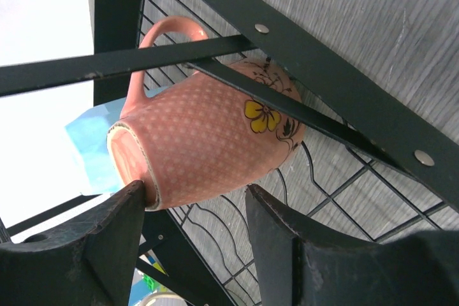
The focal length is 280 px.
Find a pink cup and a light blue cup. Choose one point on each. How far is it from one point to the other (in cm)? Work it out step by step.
Pink cup: pixel (199, 139), depth ≈ 12.1 cm
Light blue cup: pixel (97, 176), depth ≈ 21.1 cm
Difference across the image ≈ 8.1 cm
Depth difference = 21.1 - 12.1 = 9.0 cm
Distance = sqrt(difference across the image^2 + depth difference^2) = sqrt(8.1^2 + 9.0^2) = 12.1 cm
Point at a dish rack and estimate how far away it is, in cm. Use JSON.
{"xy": [319, 196], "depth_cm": 19.4}
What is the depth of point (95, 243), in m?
0.077
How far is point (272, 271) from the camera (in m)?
0.096
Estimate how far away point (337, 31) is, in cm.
16.5
